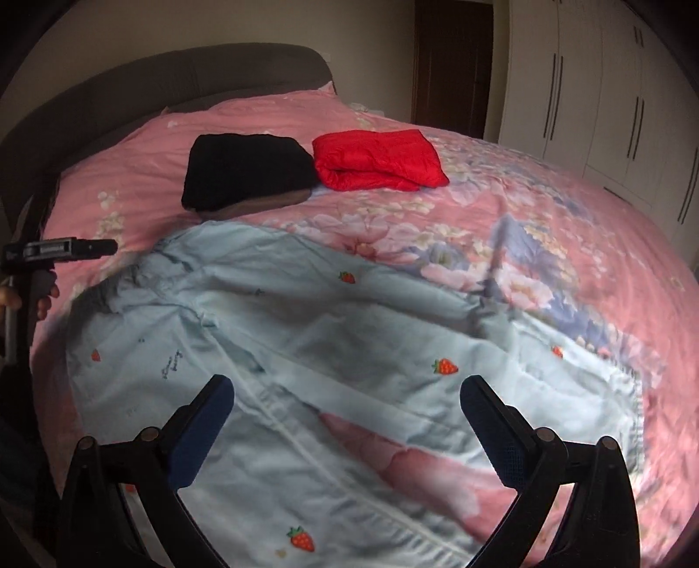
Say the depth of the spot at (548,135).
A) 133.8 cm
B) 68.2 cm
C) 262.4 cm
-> A
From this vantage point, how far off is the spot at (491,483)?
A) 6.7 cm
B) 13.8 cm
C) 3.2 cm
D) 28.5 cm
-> B
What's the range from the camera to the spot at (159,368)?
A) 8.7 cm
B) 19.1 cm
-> B
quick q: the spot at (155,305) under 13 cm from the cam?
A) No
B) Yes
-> A
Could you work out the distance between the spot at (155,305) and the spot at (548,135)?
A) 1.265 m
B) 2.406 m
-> B
